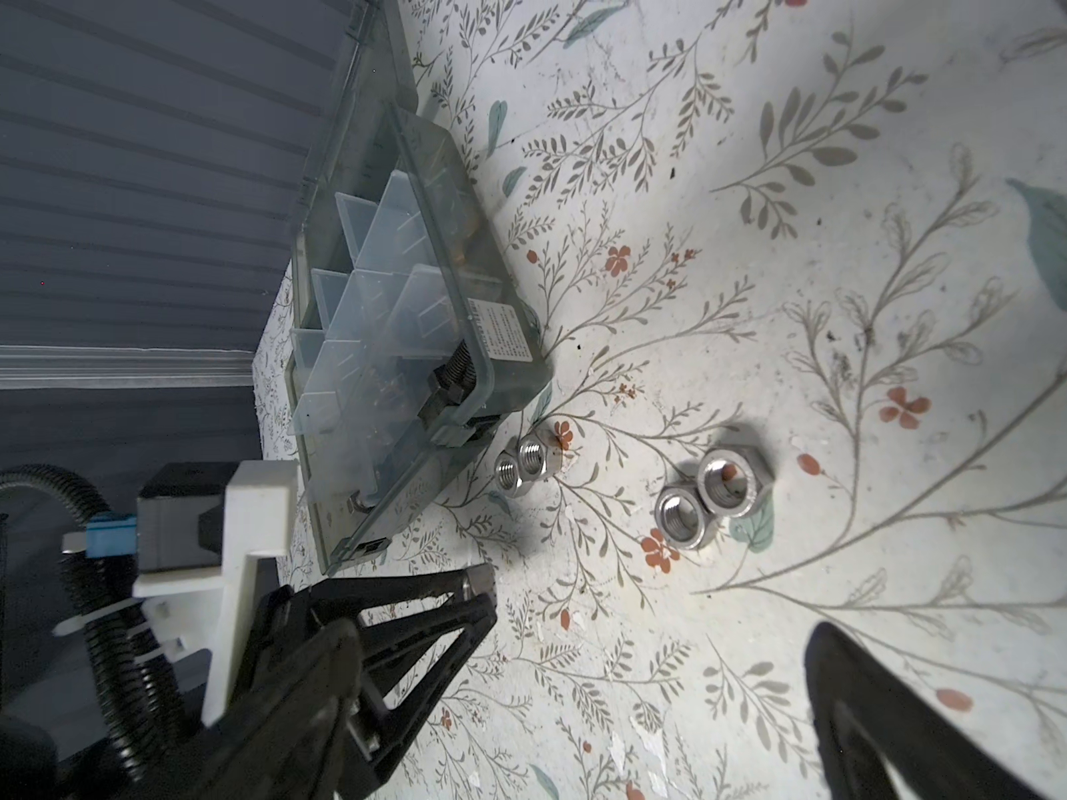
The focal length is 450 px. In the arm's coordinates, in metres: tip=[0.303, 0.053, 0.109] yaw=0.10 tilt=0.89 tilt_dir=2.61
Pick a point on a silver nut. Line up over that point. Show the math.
Silver nut: pixel (733, 479)
Going straight down, the gripper lands at: (768, 536)
Offset right in the image ≈ -0.014 m
Offset up in the image ≈ 0.019 m
Image right, in the arm's axes = (cos(yaw), sin(yaw)) = (cos(0.10), sin(0.10)) = (0.995, 0.100)
Image up, in the arm's axes = (-sin(yaw), cos(yaw)) = (-0.100, 0.995)
Move = offset right × image right + offset up × image up = -0.014 × (0.995, 0.100) + 0.019 × (-0.100, 0.995) = (-0.016, 0.018) m
Goal = tip + move = (0.303, 0.053) + (-0.016, 0.018) = (0.287, 0.071) m
Length of the move = √((-0.016)² + 0.018²) = 0.024 m
Already lined up (within 0.02 m)? 0.024 ≥ 0.02, so no
